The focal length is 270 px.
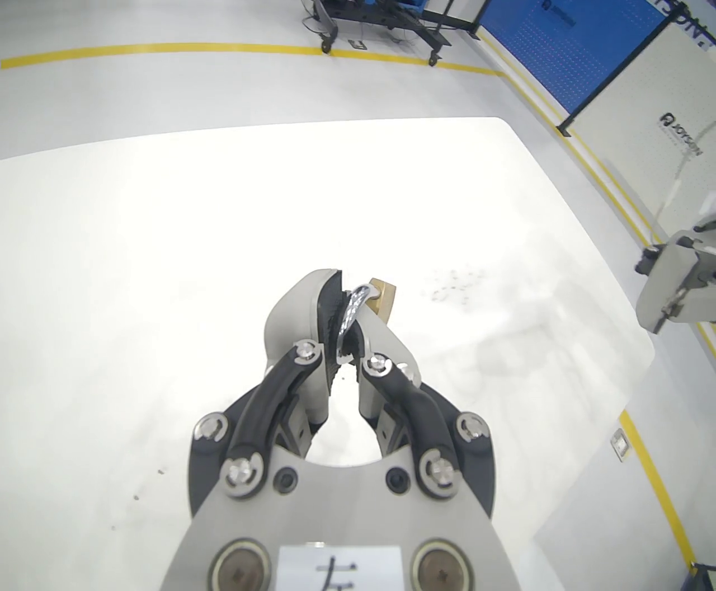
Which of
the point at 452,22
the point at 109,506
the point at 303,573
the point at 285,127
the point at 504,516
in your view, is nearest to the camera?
the point at 303,573

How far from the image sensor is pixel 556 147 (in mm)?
2246

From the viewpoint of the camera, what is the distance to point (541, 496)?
0.30 m

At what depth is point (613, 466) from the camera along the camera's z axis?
1206mm

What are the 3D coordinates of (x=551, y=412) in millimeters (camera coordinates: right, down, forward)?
(269, 155, 340)

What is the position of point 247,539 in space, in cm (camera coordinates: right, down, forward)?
(-2.0, 4.9, 5.1)

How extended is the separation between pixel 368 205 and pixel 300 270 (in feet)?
0.46

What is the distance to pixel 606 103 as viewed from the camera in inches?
80.63

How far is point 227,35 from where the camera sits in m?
1.53

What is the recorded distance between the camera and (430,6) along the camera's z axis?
7.544 feet

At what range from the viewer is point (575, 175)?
2.17m

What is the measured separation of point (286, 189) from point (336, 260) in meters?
0.11

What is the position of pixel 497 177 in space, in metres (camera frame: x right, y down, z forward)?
(0.276, -0.220, 0.485)

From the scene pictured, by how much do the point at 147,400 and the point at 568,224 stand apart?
715 millimetres

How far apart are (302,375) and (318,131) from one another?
15.86 inches

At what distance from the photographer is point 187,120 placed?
1.21 meters

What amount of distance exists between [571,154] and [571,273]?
9.060 feet

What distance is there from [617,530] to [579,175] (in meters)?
2.53

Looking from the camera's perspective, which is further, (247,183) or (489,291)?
(489,291)

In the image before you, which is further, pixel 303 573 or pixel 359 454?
pixel 359 454

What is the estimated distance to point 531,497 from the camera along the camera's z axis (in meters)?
0.29

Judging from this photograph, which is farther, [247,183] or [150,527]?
[247,183]

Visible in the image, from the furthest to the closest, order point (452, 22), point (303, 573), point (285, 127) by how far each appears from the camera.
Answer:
point (452, 22)
point (285, 127)
point (303, 573)
